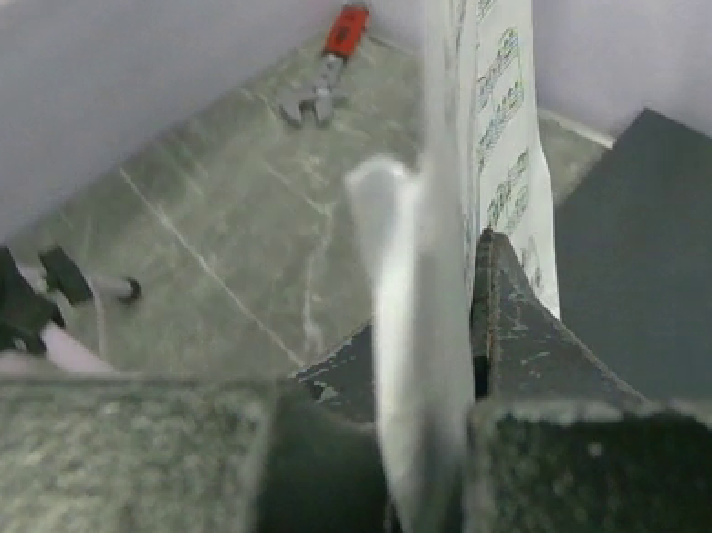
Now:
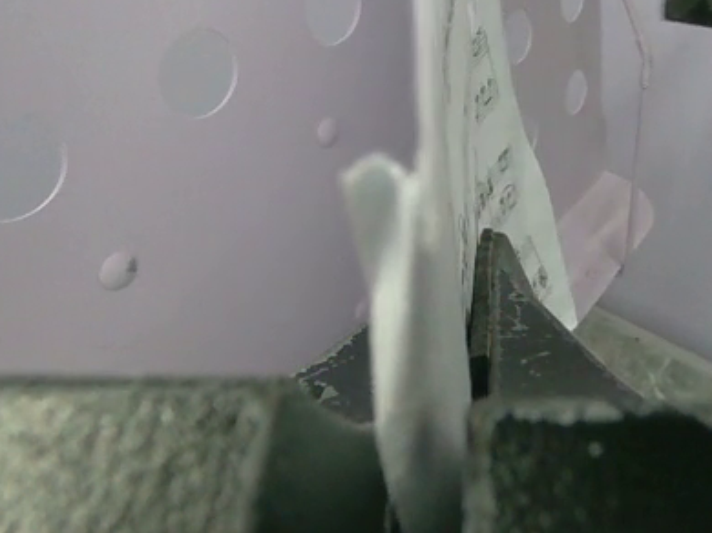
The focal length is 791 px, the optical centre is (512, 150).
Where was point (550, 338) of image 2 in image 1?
on the gripper
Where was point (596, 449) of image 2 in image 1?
on the gripper
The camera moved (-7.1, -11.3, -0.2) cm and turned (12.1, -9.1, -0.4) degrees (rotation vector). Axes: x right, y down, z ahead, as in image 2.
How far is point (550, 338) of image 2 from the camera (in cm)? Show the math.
Same point in image 1: it moves with the camera, so can't triangulate
Depth by eye ≈ 9.2 cm
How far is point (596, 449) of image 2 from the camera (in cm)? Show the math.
Same point in image 1: it moves with the camera, so can't triangulate
Depth by eye ≈ 3.3 cm
